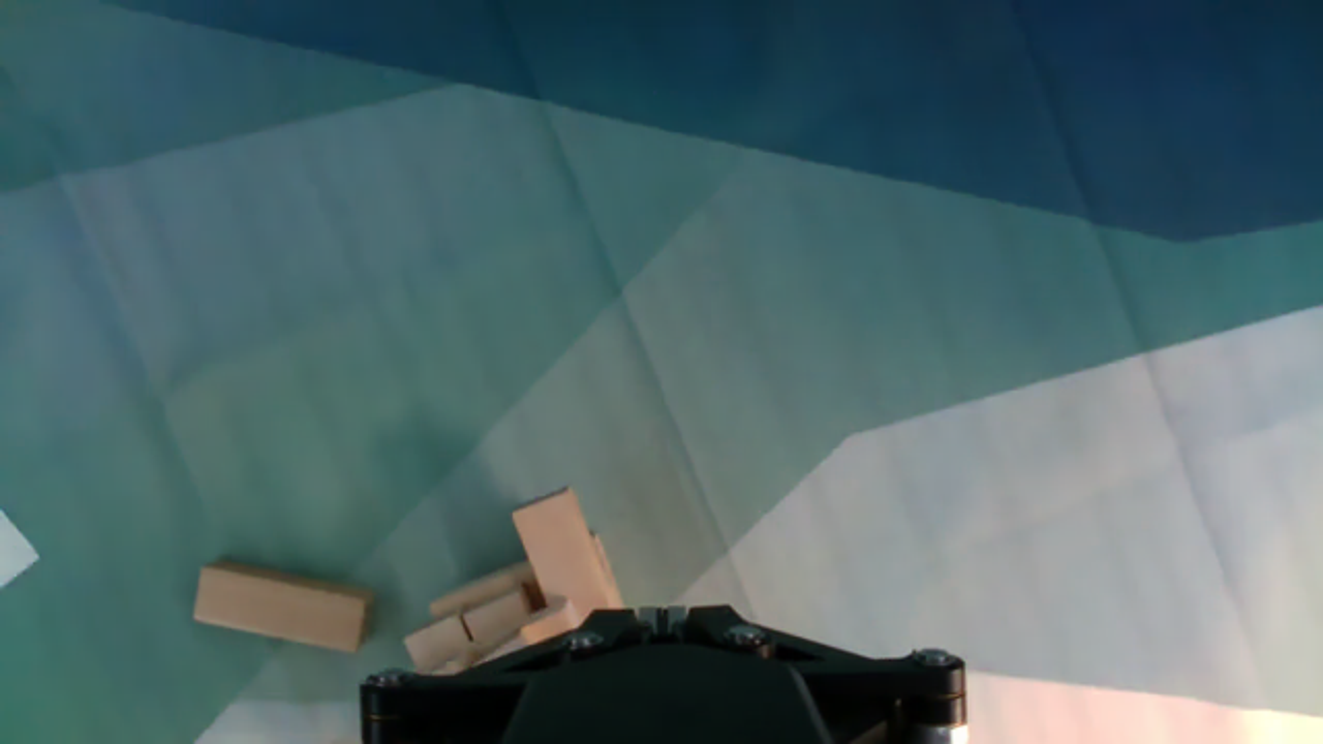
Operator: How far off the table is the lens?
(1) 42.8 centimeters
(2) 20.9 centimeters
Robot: 1
